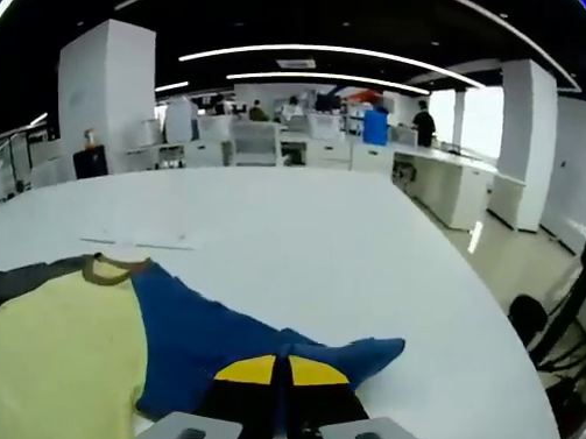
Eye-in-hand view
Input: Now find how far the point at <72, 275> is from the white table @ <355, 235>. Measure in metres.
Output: 0.479 m
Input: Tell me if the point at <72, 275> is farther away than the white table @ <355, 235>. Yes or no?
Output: no
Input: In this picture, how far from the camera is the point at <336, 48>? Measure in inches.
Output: 160.7 in
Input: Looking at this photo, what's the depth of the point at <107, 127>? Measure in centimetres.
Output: 194.4 cm
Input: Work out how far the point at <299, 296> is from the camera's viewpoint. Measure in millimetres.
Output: 280 mm
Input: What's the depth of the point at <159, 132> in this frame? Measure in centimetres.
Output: 221.7 cm
